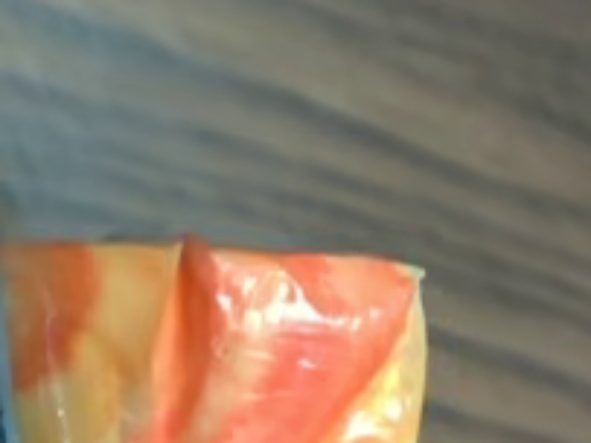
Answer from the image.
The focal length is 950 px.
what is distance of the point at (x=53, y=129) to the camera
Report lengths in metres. Estimated at 0.110 m.
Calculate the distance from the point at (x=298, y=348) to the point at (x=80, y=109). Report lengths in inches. It comes to 1.5 in.
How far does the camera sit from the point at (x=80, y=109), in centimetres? Maybe 11.2 cm.
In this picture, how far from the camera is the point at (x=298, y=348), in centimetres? Roughly 9.9 cm from the viewpoint.
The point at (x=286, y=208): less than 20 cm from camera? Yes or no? yes
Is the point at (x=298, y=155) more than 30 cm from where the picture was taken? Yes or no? no
